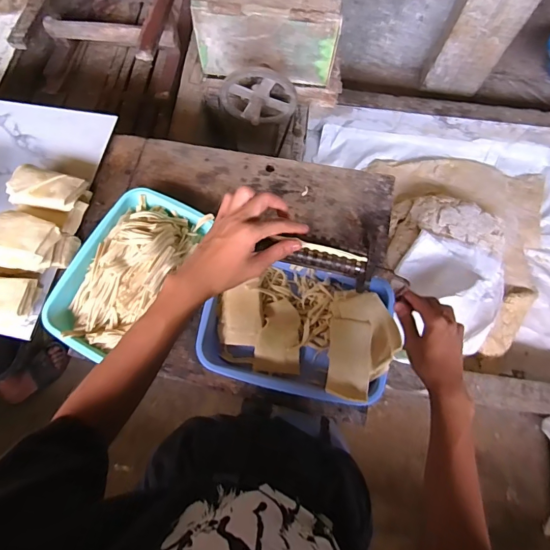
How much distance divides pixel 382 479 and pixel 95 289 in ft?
3.993

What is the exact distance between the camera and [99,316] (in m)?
0.701

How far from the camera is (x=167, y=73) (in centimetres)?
131.6

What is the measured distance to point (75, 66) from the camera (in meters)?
1.343

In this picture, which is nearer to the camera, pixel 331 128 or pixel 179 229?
pixel 179 229

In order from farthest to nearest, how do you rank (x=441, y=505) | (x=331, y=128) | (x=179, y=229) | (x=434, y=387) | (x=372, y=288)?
1. (x=331, y=128)
2. (x=179, y=229)
3. (x=372, y=288)
4. (x=434, y=387)
5. (x=441, y=505)

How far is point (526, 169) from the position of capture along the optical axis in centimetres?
178.0

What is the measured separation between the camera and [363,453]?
151.9 cm

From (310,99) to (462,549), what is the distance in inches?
39.42

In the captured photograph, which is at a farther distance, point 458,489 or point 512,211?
point 512,211

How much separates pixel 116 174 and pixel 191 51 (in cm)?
58.5

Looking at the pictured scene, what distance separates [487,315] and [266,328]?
1068 mm

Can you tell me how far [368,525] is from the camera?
22.38 inches

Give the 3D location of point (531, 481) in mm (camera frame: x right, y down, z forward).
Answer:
(857, 684, 1467)

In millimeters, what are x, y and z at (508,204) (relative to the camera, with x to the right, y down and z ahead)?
(929, -289, 1648)

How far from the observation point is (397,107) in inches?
64.34

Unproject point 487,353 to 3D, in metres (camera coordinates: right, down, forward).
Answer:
(0.727, 0.265, 1.459)

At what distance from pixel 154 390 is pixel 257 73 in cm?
112.3

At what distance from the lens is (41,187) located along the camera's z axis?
0.718 metres

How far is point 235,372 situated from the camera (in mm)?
699

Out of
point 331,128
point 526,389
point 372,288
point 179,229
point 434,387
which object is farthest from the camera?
point 331,128

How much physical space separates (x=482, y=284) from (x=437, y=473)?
0.944 meters

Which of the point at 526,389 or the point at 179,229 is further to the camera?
the point at 526,389
